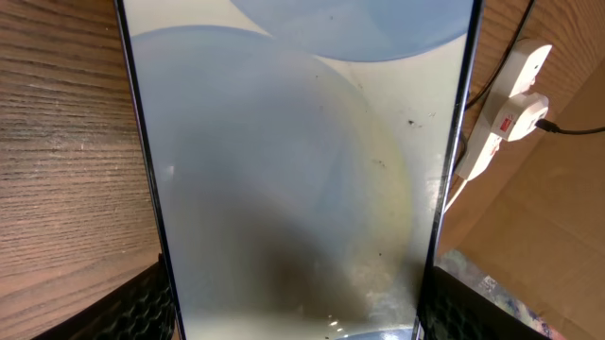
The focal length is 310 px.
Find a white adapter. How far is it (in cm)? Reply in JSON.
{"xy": [513, 109], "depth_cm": 36.5}
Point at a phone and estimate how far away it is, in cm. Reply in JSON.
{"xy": [299, 93], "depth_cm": 6.8}
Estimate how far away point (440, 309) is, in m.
0.08
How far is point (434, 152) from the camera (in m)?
0.07
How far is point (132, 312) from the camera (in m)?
0.07
